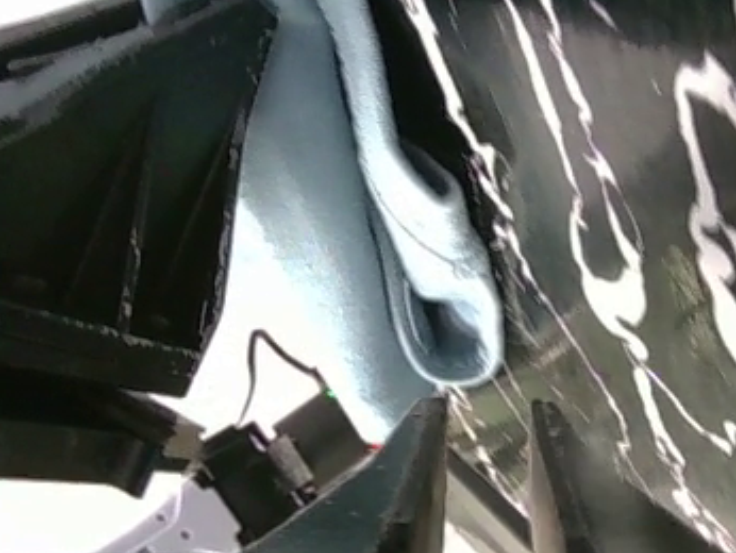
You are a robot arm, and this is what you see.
1. distance camera the spot at pixel x=90, y=277
0.164 m
2. Please identify which of the spot at pixel x=352, y=352 and the spot at pixel x=162, y=271 is nearest the camera.
the spot at pixel x=162, y=271
3. Give me the direct distance from the spot at pixel x=352, y=352 to the spot at pixel x=90, y=277.
0.087 m
4. What's the depth of the spot at pixel x=554, y=369 in this frame?
0.210 m
5. How far off is the spot at pixel x=24, y=249 from whoever took this picture?
0.152 m
6. I need to know if the spot at pixel x=111, y=90 is closer than 0.2 m to the camera.
yes
7. I want to know how far the spot at pixel x=122, y=386 is from the spot at pixel x=554, y=369.
0.104 m
